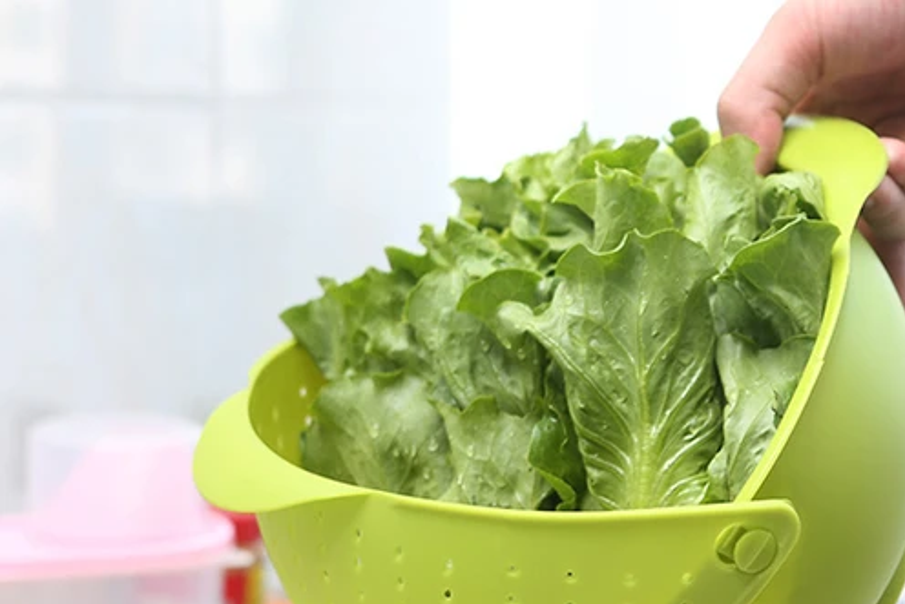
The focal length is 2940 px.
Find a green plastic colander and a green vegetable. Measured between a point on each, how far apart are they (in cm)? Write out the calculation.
Green plastic colander: at (617, 573), depth: about 106.0 cm
Green vegetable: at (577, 333), depth: about 111.8 cm
Offset across the image: about 9.3 cm
Depth offset = 111.8 - 106.0 = 5.8 cm
Distance = sqrt(offset across the image^2 + depth offset^2) = sqrt(9.3^2 + 5.8^2) = 11.0 cm
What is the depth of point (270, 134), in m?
2.12
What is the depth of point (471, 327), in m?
1.15
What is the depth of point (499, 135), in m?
2.42
